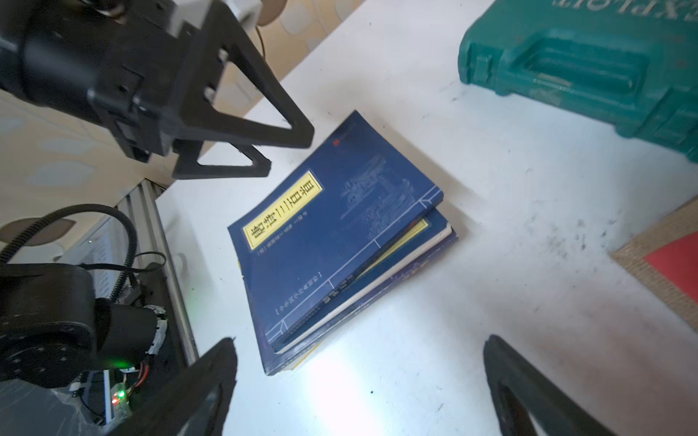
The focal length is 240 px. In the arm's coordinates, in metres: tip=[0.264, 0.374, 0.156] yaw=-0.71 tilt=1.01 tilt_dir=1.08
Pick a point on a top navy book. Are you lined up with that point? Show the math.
Top navy book: at (354, 196)
Where the gripper would land if lowered straight down: (409, 358)
Offset right in the image ≈ -0.030 m
Offset up in the image ≈ 0.124 m
Image right, in the arm's axes = (cos(yaw), sin(yaw)) = (cos(-0.71), sin(-0.71)) = (0.758, -0.652)
Image up, in the arm's axes = (-sin(yaw), cos(yaw)) = (0.652, 0.758)
Move = offset right × image right + offset up × image up = -0.030 × (0.758, -0.652) + 0.124 × (0.652, 0.758) = (0.058, 0.114) m
Target = tip + move = (0.264, 0.374) + (0.058, 0.114) = (0.322, 0.488) m
Length of the move = √(0.058² + 0.114²) = 0.128 m
Lined up (within 0.02 m)? 0.128 ≥ 0.02, so no
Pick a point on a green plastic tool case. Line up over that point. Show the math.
Green plastic tool case: at (602, 58)
Where the gripper would land if lowered straight down: (409, 358)
Offset right in the image ≈ 0.197 m
Offset up in the image ≈ 0.216 m
Image right, in the arm's axes = (cos(yaw), sin(yaw)) = (cos(-0.71), sin(-0.71)) = (0.758, -0.652)
Image up, in the arm's axes = (-sin(yaw), cos(yaw)) = (0.652, 0.758)
Move = offset right × image right + offset up × image up = 0.197 × (0.758, -0.652) + 0.216 × (0.652, 0.758) = (0.290, 0.035) m
Target = tip + move = (0.264, 0.374) + (0.290, 0.035) = (0.554, 0.409) m
Length of the move = √(0.290² + 0.035²) = 0.292 m
Lined up to begin with (within 0.02 m)? 0.292 ≥ 0.02, so no
